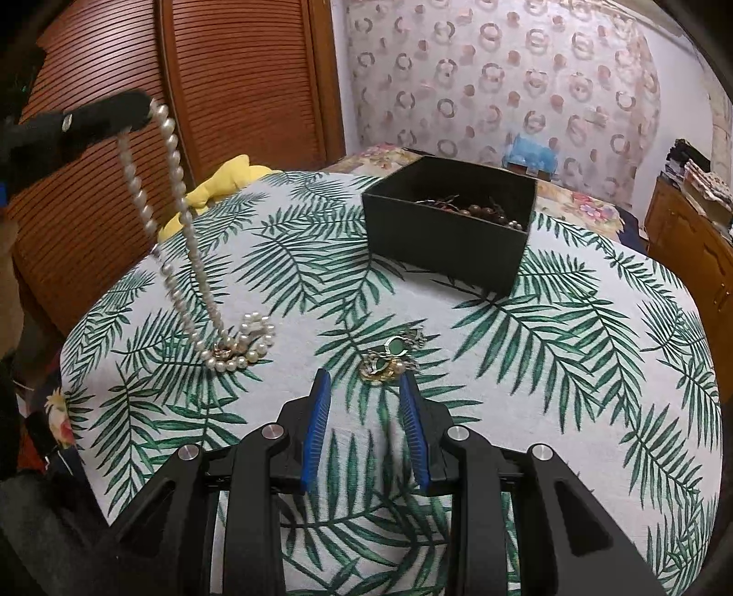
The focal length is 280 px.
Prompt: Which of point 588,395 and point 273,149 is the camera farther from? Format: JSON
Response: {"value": "point 273,149"}

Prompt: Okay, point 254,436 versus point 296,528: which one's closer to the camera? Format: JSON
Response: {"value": "point 254,436"}

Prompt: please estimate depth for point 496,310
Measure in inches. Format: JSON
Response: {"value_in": 7.4}

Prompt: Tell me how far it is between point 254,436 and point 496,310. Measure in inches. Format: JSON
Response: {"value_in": 6.9}

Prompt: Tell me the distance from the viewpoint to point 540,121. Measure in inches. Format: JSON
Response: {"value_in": 51.2}

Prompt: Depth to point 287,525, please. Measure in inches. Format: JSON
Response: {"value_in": 4.1}

